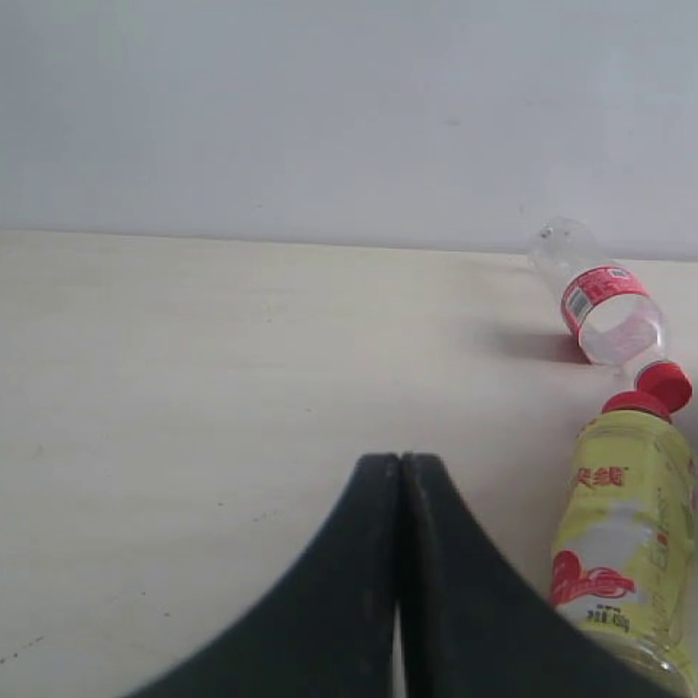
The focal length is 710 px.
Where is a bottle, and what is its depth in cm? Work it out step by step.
Pixel: (626, 534)
Edges: (554, 544), (694, 544)
Size in the image = 694 - 554 = 140 px
Real size ≈ 6.2 cm
Depth = focal length * real size / size in the image = 710 * 6.2 / 140 = 31.4 cm
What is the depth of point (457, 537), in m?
0.088
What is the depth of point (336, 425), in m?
0.450
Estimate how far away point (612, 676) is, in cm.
6.1
